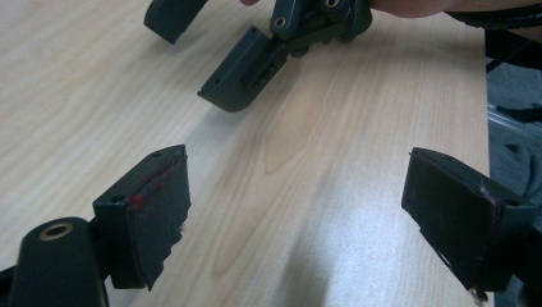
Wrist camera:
Looking at this photo, what's the depth of the spot at pixel (520, 131)? In metres, please.
Answer: about 1.159 m
From the camera, how far is the spot at pixel (297, 253)? In metres, please.
Answer: about 0.134 m
Find the real distance, not the image one, between the spot at pixel (162, 50) and the spot at pixel (520, 131). In metres, please.
Answer: about 1.481 m
Depth estimate for the spot at pixel (298, 108), please. In metres, please.
Answer: about 0.186 m
Seen from the camera, which is farther off, the spot at pixel (357, 32) or the spot at pixel (275, 256)?
Answer: the spot at pixel (357, 32)
Camera-to-spot at pixel (118, 76) range? In metres, please.
Answer: about 0.184 m
How much distance separates the camera from the spot at pixel (162, 50)? In metres, please.
Answer: about 0.203 m
Measure the straight-line distance from the spot at pixel (275, 256) to the spot at pixel (298, 108). In metres, please.
Answer: about 0.098 m
